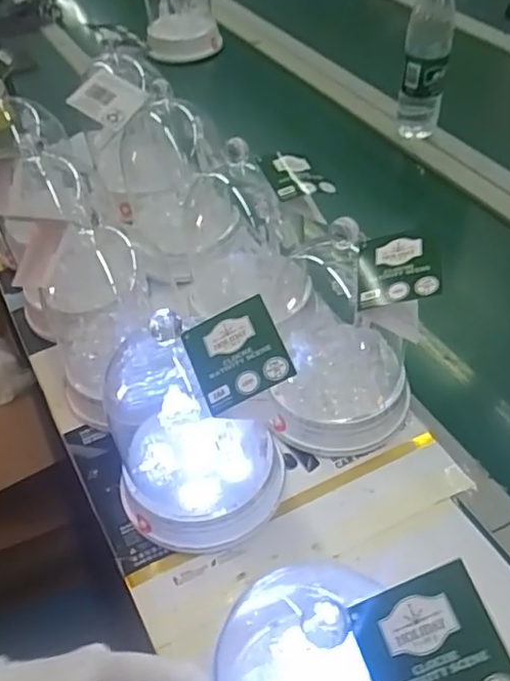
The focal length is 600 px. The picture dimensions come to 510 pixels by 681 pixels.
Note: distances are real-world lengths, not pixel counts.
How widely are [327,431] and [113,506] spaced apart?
0.218 metres

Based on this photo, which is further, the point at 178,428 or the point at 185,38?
the point at 185,38

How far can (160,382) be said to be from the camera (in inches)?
23.04

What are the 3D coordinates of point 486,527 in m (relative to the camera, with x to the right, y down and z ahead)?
(0.212, 0.171, 0.524)

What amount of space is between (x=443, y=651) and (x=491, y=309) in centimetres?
98.8

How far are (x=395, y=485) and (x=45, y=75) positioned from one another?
1218 millimetres

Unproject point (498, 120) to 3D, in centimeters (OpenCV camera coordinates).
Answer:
(49.0, -43.0, 128.3)

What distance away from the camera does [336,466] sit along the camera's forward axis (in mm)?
576

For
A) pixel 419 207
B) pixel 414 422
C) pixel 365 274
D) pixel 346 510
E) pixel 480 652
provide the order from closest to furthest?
pixel 480 652
pixel 365 274
pixel 346 510
pixel 414 422
pixel 419 207

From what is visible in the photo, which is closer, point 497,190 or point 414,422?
point 414,422

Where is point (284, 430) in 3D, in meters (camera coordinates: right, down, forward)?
(0.030, 0.092, 0.595)

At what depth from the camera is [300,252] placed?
539 mm

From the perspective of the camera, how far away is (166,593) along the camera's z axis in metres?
0.496

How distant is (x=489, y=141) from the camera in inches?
50.89

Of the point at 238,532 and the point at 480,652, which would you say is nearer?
the point at 480,652

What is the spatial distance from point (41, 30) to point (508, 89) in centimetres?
100.4

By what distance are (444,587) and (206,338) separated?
0.230 m

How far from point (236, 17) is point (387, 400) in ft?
3.623

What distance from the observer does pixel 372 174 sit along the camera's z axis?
3.727 feet

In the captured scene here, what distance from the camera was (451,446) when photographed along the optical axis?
0.591 meters

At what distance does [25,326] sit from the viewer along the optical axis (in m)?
0.776

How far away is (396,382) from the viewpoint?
23.01 inches

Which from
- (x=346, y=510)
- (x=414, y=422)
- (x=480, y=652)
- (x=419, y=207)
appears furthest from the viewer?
(x=419, y=207)
